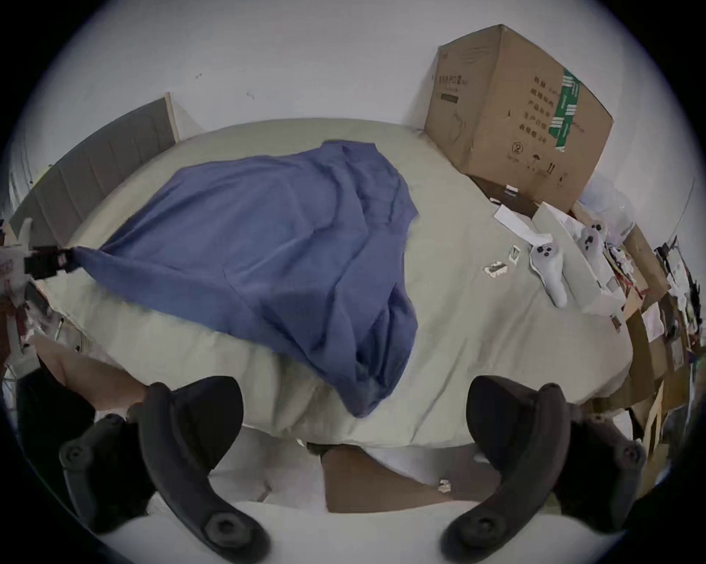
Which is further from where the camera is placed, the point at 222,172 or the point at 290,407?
the point at 222,172

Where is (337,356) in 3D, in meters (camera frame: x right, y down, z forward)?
(-0.012, 0.059, 0.159)

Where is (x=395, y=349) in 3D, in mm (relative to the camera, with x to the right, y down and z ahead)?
(36, 58, 172)

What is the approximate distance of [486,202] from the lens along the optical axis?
0.404 metres

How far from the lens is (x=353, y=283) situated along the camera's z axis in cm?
20.4

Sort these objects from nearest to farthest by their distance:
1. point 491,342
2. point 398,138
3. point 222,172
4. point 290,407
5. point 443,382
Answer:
point 290,407, point 443,382, point 491,342, point 222,172, point 398,138

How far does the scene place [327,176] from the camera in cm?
36.0

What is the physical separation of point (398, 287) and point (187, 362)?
23.3 cm

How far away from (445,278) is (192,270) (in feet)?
1.058

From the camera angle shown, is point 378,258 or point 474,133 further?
point 474,133

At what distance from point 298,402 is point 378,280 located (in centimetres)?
13.9

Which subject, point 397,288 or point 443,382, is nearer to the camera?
point 443,382

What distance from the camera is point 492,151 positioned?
42.9 cm

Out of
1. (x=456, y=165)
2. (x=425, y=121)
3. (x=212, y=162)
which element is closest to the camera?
(x=212, y=162)

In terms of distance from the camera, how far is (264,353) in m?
0.174

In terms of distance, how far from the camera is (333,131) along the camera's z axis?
640mm

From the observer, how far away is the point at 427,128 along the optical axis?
0.804m

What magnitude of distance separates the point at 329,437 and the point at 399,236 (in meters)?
0.244

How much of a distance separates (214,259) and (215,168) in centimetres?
35.9

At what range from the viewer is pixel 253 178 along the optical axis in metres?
0.363

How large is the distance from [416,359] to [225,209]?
1.172ft

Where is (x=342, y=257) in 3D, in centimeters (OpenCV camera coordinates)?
(-1.2, -2.8, 23.1)

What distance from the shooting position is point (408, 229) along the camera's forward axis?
0.976 ft
